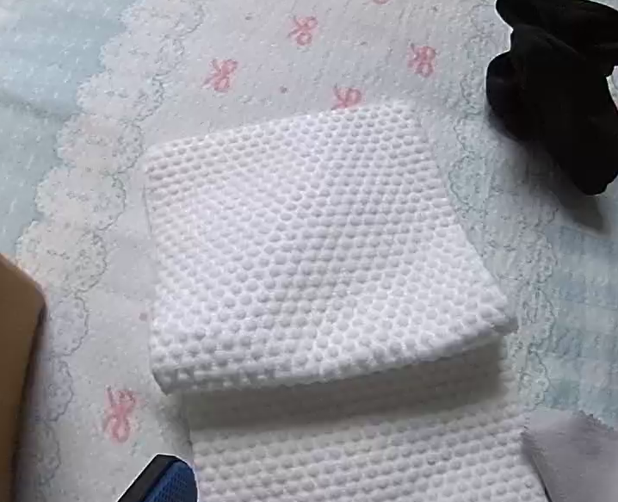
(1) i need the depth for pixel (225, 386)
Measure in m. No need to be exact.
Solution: approx. 0.13 m
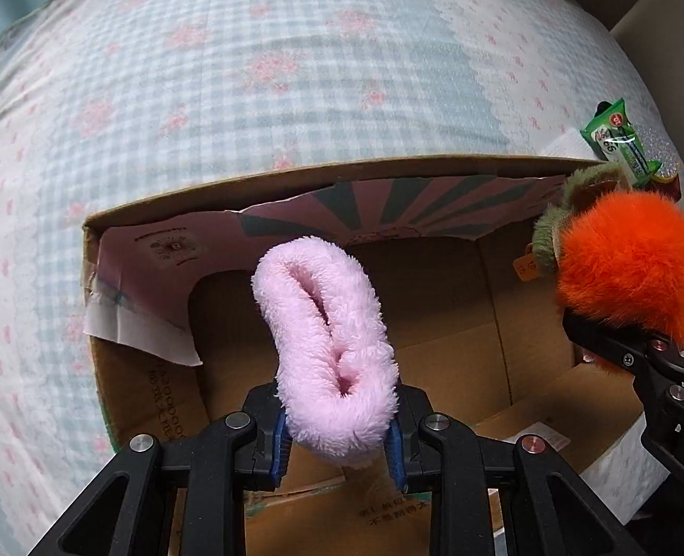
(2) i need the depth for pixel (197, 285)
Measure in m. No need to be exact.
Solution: approx. 0.19 m
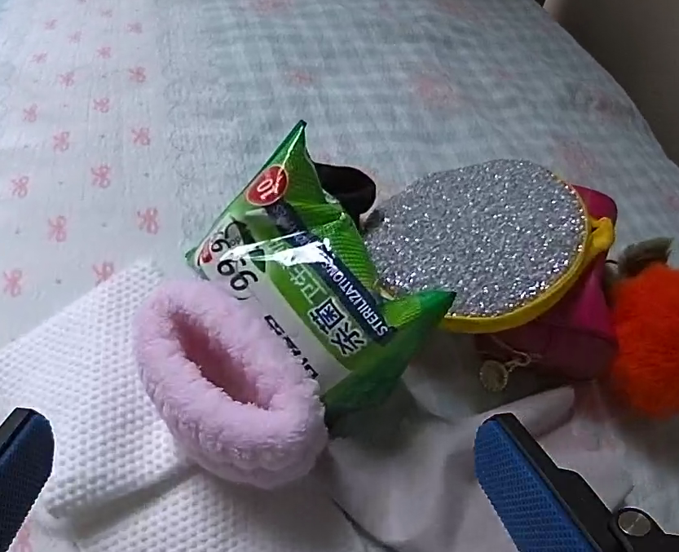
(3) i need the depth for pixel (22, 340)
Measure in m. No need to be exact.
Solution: approx. 0.19 m
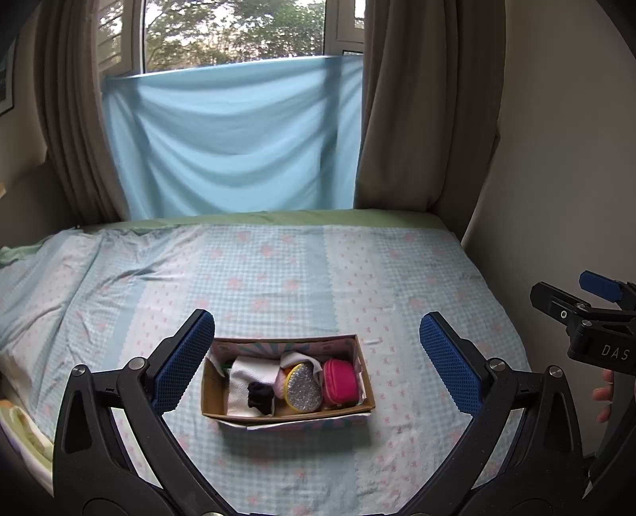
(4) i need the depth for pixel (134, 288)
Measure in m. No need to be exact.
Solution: approx. 0.64 m
